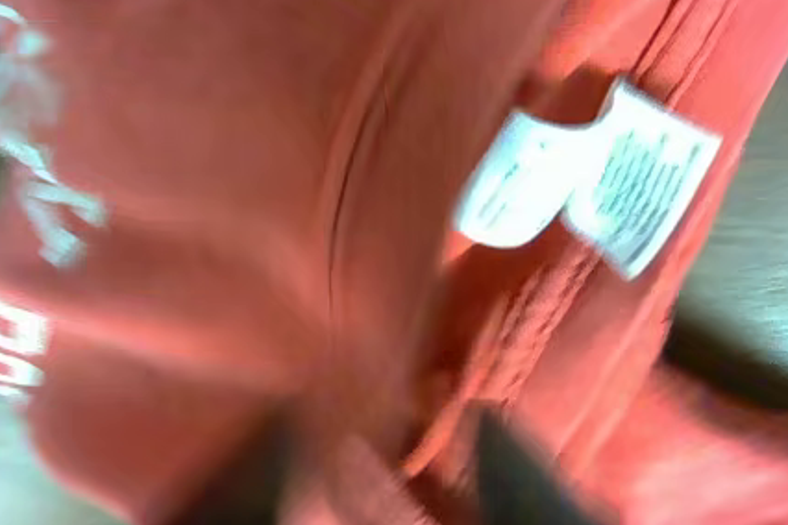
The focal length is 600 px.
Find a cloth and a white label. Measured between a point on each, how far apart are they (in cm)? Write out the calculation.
Cloth: pixel (278, 39), depth: about 15.9 cm
White label: pixel (615, 170), depth: about 11.9 cm
Gap in the image plane: about 8.2 cm
Depth gap = 15.9 - 11.9 = 4.0 cm
Total distance = sqrt(gap in the image plane^2 + depth gap^2) = sqrt(8.2^2 + 4.0^2) = 9.1 cm
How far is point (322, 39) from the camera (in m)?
0.154
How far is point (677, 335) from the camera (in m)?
0.169
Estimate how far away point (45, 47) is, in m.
0.177
